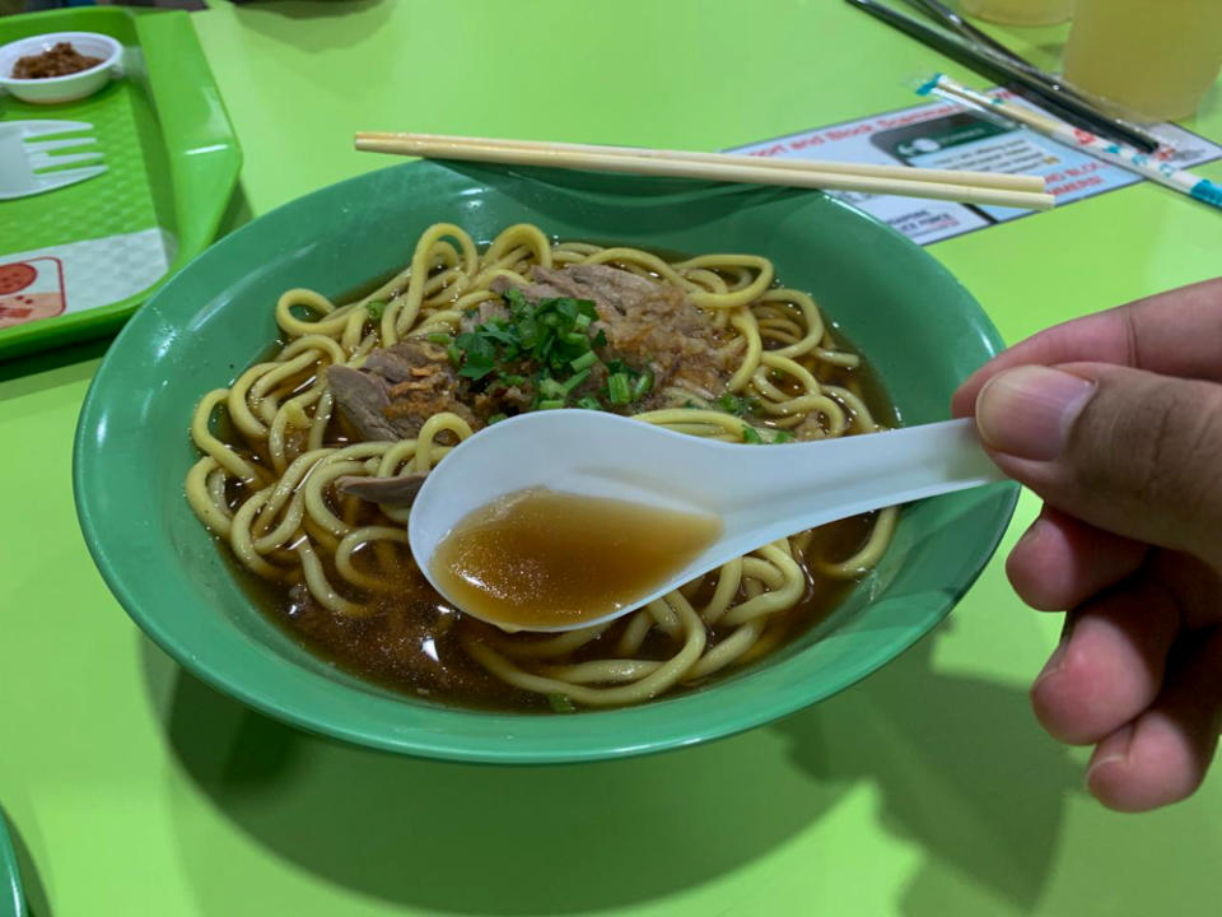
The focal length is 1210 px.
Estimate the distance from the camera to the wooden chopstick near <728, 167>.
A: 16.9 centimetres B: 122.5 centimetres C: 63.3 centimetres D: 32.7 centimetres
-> D
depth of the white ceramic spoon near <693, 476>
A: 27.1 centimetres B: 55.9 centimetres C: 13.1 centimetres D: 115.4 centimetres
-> A
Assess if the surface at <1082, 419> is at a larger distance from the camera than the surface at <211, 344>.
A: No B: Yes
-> A
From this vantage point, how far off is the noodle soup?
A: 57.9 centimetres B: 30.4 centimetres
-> B
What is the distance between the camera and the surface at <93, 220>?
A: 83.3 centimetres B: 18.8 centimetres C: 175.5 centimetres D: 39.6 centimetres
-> D
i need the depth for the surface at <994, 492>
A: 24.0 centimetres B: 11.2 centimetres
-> A
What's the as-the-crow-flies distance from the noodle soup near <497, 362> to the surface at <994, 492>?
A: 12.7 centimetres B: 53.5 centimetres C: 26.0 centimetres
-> A
